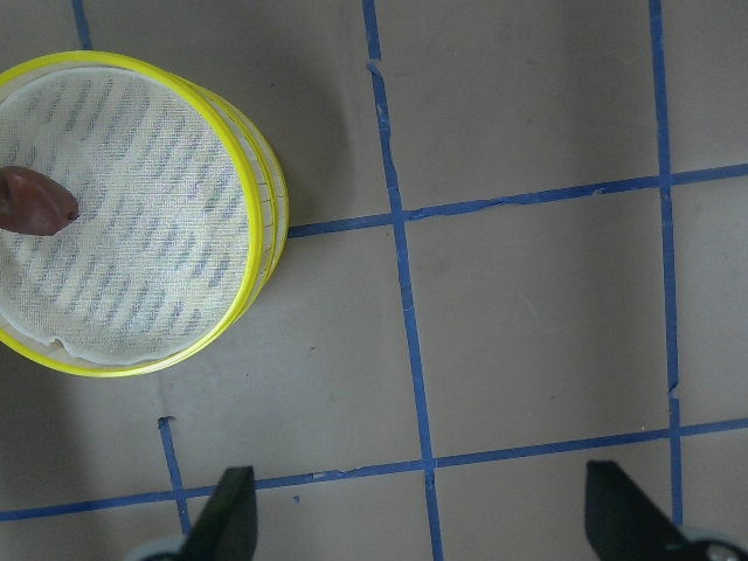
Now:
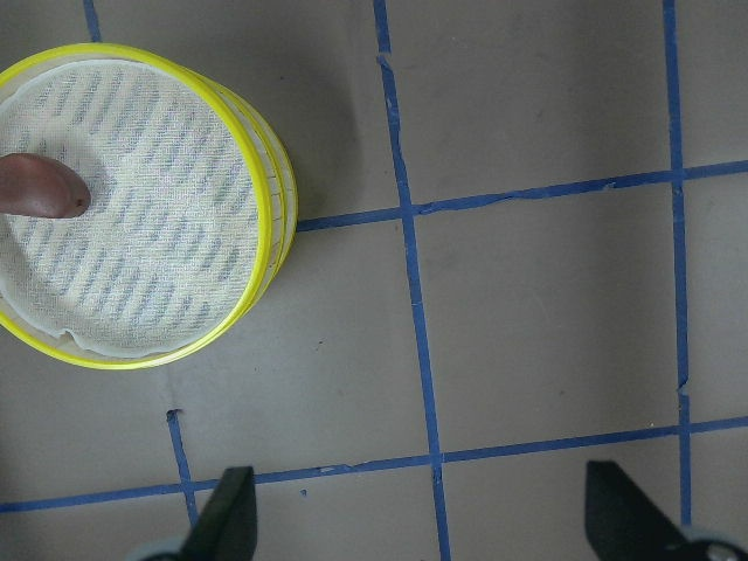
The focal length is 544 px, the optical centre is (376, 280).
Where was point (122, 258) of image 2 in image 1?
[112, 265]
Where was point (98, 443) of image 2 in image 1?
[89, 451]
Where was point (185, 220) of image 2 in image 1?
[175, 227]
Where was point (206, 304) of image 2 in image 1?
[197, 311]
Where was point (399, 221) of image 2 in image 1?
[390, 227]
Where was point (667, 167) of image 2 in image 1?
[656, 173]
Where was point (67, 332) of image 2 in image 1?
[57, 340]
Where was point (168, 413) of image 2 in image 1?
[160, 420]
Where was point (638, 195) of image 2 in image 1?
[627, 201]
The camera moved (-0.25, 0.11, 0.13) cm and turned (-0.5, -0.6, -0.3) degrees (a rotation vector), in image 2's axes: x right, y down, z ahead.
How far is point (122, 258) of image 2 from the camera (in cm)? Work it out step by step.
Match in image 1: (112, 265)
Lens distortion: small
With the camera's turn undone = (112, 265) rotated by (0.5, 0.6, 0.3) degrees = (119, 259)
Disparity in x = 119 − 122 = -3 px, too small to triangulate
Depth ≈ 40.3 cm
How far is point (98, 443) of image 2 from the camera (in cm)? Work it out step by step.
Match in image 1: (89, 451)
Lens distortion: small
With the camera's turn undone = (89, 451) rotated by (0.5, 0.6, 0.3) degrees = (96, 443)
Disparity in x = 96 − 98 = -2 px, too small to triangulate
Depth ≈ 52.6 cm
